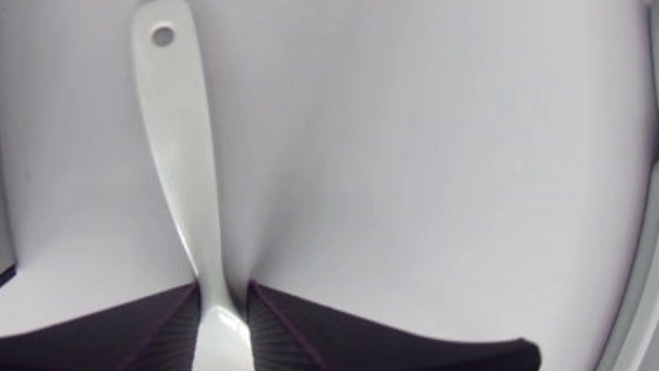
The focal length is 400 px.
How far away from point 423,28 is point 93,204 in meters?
0.110

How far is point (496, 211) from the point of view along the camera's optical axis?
13.0 centimetres

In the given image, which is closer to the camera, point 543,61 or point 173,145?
point 173,145

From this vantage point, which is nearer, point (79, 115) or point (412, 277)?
point (79, 115)

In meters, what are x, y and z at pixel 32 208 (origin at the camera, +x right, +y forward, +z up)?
(-0.086, 0.092, -0.007)

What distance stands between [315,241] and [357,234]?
0.042 ft

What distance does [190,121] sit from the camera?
3.85 inches

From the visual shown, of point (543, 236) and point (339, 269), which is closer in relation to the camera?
point (339, 269)

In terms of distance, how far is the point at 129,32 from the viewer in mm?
91

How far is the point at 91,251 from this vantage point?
0.324 feet

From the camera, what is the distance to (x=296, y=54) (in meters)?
0.104

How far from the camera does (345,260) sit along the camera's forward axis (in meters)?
0.119

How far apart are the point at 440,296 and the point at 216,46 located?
10.7cm

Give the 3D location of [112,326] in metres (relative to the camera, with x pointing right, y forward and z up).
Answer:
(-0.035, 0.056, -0.024)

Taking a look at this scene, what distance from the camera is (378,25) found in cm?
10.8

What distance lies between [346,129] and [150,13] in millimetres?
63

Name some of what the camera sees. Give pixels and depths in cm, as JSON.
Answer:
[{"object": "white spoon", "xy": [181, 138], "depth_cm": 9.8}]

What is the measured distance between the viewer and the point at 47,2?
8.2cm
